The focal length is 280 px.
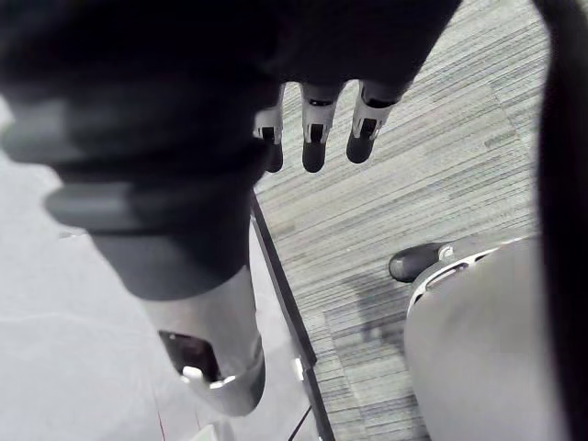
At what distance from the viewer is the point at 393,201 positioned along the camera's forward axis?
0.616 m

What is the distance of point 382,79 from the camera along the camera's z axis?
85 millimetres

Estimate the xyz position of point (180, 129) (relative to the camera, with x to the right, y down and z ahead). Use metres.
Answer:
(-0.017, -0.017, 0.046)

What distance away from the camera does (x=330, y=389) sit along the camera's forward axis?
2.045ft

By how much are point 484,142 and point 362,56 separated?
63.9 centimetres

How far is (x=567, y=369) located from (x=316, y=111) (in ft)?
0.514

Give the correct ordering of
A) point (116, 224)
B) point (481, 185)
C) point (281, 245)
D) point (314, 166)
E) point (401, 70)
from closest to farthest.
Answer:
point (116, 224) < point (401, 70) < point (314, 166) < point (481, 185) < point (281, 245)

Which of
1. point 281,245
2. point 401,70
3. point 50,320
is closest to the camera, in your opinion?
point 401,70

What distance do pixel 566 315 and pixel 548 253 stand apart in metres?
0.030

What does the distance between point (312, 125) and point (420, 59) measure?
0.080 m

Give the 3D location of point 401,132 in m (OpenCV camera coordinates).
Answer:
(0.261, -0.220, 0.625)

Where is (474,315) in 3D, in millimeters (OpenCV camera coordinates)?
(96, 44, 141)

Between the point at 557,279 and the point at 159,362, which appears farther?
the point at 159,362

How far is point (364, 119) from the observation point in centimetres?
14.8

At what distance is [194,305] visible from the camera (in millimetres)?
64

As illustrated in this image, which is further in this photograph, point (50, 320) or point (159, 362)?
point (159, 362)

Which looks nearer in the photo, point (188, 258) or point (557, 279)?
point (188, 258)

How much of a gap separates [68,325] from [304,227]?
512mm

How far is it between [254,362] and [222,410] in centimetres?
2.0

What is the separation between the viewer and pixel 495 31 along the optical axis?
576 mm

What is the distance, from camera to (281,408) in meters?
0.475

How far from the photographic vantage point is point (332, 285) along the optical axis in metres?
0.648

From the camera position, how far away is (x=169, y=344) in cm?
7.1
